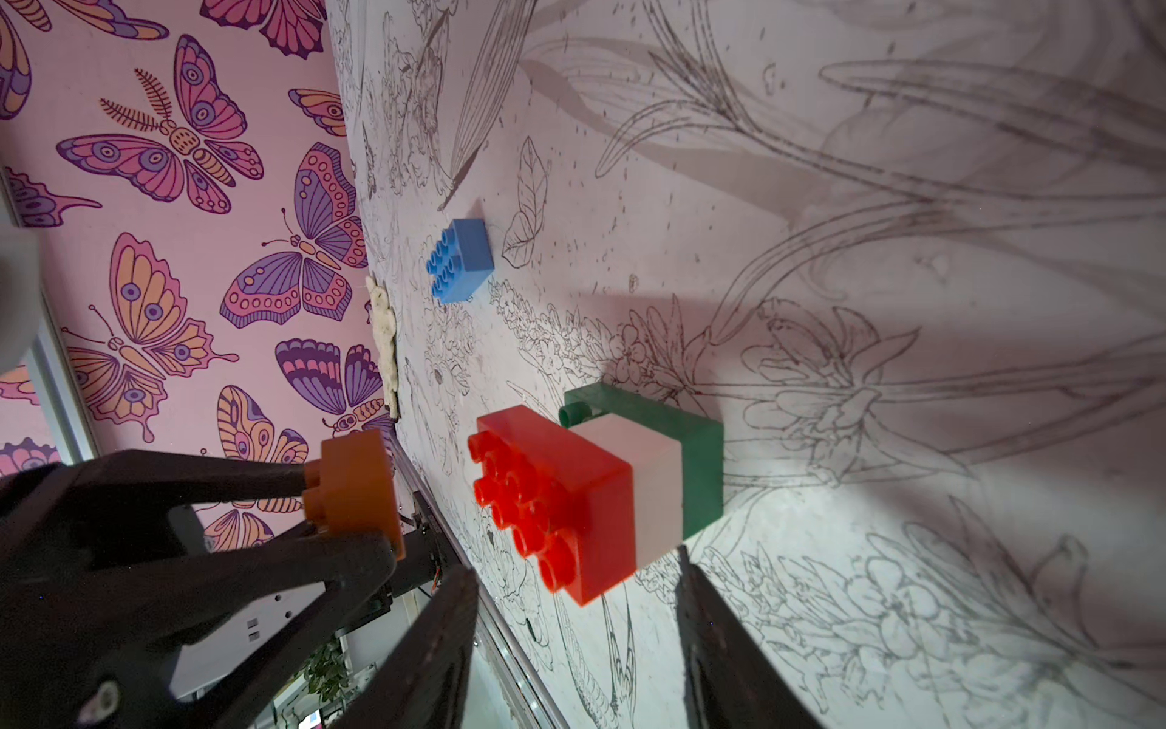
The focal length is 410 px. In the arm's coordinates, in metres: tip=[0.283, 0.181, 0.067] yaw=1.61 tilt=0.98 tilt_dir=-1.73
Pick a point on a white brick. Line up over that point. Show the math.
White brick: at (651, 481)
Where the gripper would land: (739, 495)
Offset right in the picture: about -0.006 m
Offset up in the picture: about 0.013 m
Picture right, in the arm's axes = (cos(yaw), sin(yaw)) = (cos(1.61), sin(1.61)) = (-0.039, 0.999)
Picture up, in the arm's axes = (-sin(yaw), cos(yaw)) = (-0.999, -0.039)
Move = offset right * picture right + offset up * picture up = -0.006 * (-0.039, 0.999) + 0.013 * (-0.999, -0.039) = (-0.013, -0.007) m
Goal = tip + move = (0.283, 0.181) + (-0.013, -0.007) = (0.270, 0.174) m
Distance to move = sqrt((-0.013)^2 + (-0.007)^2) = 0.015 m
Lined up before the move (within 0.02 m)? 0.015 < 0.02, so yes
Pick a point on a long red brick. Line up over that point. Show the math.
Long red brick: at (569, 505)
Where the gripper would land: (739, 495)
Offset right in the picture: about -0.009 m
Offset up in the picture: about 0.014 m, after correcting for the viewing angle (in raw pixels, the point is below the landing spot)
Picture right, in the arm's axes = (cos(yaw), sin(yaw)) = (cos(1.61), sin(1.61)) = (-0.039, 0.999)
Picture up, in the arm's axes = (-sin(yaw), cos(yaw)) = (-0.999, -0.039)
Move = offset right * picture right + offset up * picture up = -0.009 * (-0.039, 0.999) + 0.014 * (-0.999, -0.039) = (-0.014, -0.010) m
Goal = tip + move = (0.283, 0.181) + (-0.014, -0.010) = (0.269, 0.171) m
Distance to move = sqrt((-0.014)^2 + (-0.010)^2) = 0.017 m
Lined up before the move (within 0.02 m)? 0.017 < 0.02, so yes
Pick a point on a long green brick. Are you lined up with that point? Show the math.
Long green brick: at (671, 428)
Where the gripper would land: (739, 495)
Offset right in the picture: about -0.017 m
Offset up in the picture: about 0.019 m
Picture right, in the arm's axes = (cos(yaw), sin(yaw)) = (cos(1.61), sin(1.61)) = (-0.039, 0.999)
Picture up, in the arm's axes = (-sin(yaw), cos(yaw)) = (-0.999, -0.039)
Move = offset right * picture right + offset up * picture up = -0.017 * (-0.039, 0.999) + 0.019 * (-0.999, -0.039) = (-0.018, -0.018) m
Goal = tip + move = (0.283, 0.181) + (-0.018, -0.018) = (0.265, 0.163) m
Distance to move = sqrt((-0.018)^2 + (-0.018)^2) = 0.025 m
Lined up (within 0.02 m)? 0.025 >= 0.02, so no
